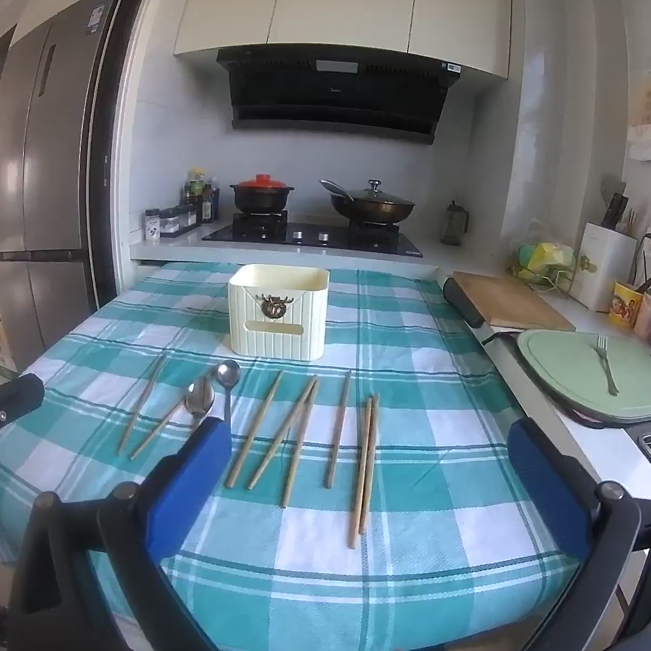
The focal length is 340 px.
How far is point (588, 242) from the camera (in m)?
0.841
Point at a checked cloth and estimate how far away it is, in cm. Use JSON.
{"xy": [456, 556], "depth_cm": 25.3}
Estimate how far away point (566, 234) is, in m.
0.938
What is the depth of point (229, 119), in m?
1.254
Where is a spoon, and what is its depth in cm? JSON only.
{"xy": [229, 371], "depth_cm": 46.3}
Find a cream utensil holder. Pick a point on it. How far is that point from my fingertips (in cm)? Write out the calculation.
Where the fingertips would meet: pixel (370, 411), depth ~ 12.9 cm
Cream utensil holder: pixel (278, 307), depth ~ 50.5 cm
Forward = object depth - fingertip depth = 50.5 - 12.9 = 37.6 cm
Right of the fingertips ~ -14.0 cm
Down from the fingertips ~ -5.5 cm
Distance = sqrt(forward**2 + right**2 + down**2) = sqrt(37.6**2 + (-14.0)**2 + (-5.5)**2) = 40.5 cm
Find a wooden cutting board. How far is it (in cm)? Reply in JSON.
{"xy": [505, 302], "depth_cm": 70.9}
